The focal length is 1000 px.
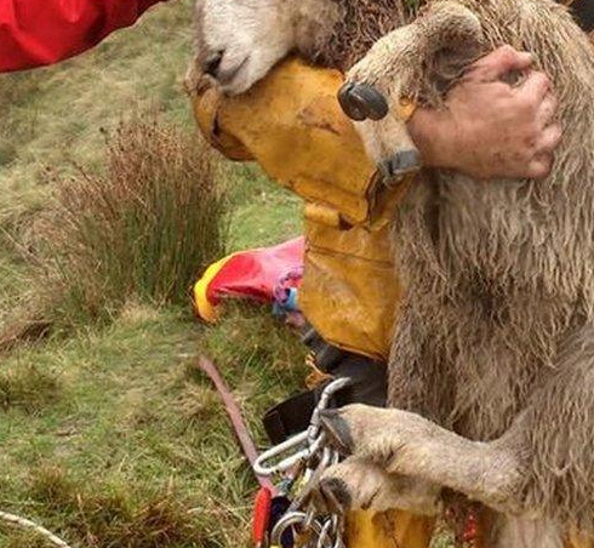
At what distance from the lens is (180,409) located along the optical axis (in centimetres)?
539

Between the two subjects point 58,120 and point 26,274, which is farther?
point 58,120

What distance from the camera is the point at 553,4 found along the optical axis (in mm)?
2511

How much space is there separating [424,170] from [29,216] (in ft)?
24.1

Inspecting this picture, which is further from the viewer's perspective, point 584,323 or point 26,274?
point 26,274

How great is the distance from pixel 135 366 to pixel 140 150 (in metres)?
1.68

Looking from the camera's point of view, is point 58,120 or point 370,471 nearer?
point 370,471

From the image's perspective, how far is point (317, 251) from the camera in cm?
292

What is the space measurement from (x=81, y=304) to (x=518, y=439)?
467cm

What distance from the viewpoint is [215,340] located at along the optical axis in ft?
19.2

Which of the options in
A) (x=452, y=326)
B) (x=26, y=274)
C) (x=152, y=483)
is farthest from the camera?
(x=26, y=274)

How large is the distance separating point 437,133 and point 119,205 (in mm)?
4725

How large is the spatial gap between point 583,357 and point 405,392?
526 millimetres

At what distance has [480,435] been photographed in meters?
2.69

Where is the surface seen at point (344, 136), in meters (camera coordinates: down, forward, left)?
(-0.33, 2.37, -0.11)

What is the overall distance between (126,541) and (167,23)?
40.5 feet

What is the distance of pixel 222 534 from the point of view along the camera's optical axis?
4.49 m

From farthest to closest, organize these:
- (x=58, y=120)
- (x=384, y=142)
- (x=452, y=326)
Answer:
1. (x=58, y=120)
2. (x=452, y=326)
3. (x=384, y=142)

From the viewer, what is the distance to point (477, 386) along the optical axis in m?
2.63

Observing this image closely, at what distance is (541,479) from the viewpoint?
2438 millimetres

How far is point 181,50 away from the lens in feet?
46.6

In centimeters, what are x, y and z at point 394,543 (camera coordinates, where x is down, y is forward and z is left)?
(72, 273, -27)

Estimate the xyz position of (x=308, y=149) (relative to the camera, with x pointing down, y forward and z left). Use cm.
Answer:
(-31, 243, -3)
